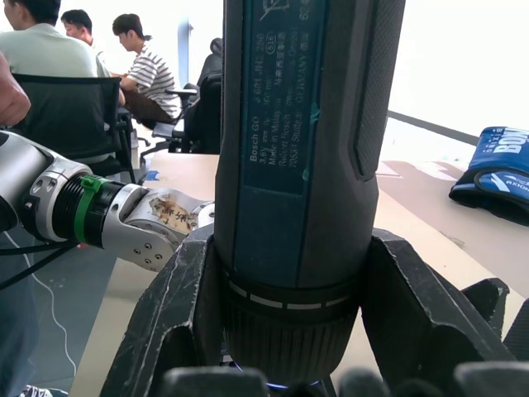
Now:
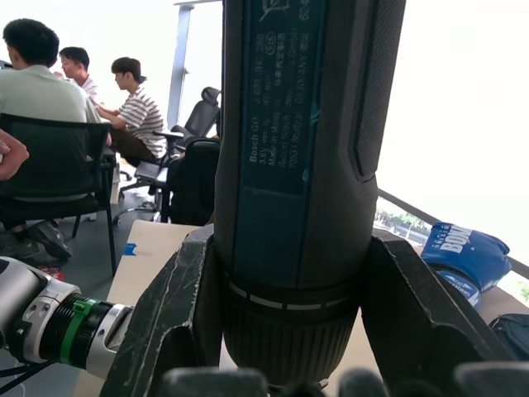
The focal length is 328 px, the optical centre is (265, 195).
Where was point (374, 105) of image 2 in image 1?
on the gripper
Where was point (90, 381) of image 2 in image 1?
[124, 283]
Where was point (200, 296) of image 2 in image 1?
on the gripper
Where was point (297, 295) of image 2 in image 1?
on the gripper
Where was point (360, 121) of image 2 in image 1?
on the gripper
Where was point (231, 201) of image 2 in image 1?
on the gripper
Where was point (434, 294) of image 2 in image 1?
on the gripper
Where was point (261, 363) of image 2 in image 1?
on the gripper
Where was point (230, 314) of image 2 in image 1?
on the gripper
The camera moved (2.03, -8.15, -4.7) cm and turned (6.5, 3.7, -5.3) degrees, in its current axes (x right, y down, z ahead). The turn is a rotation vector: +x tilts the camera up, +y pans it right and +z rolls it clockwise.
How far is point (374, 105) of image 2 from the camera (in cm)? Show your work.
Match in image 1: it moves with the camera, so can't triangulate
Depth by eye: about 6.1 cm
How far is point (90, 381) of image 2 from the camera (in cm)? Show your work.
Match in image 1: (124, 283)
Lens distortion: small
With the camera's turn undone = (124, 283) rotated by (-6.5, -3.7, 5.3) degrees = (82, 312)
Disparity in y = 312 - 381 = -69 px
Pixels from centre = 312 - 195 = 117 px
Depth = (focal length * move down - pixels from centre * move ahead) / disparity = (328 * (-8.15) - 117 * (-4.7)) / (-69) = (-2673.2 - (-549.9)) / (-69) = -2123.3 / (-69) = 30.8 cm
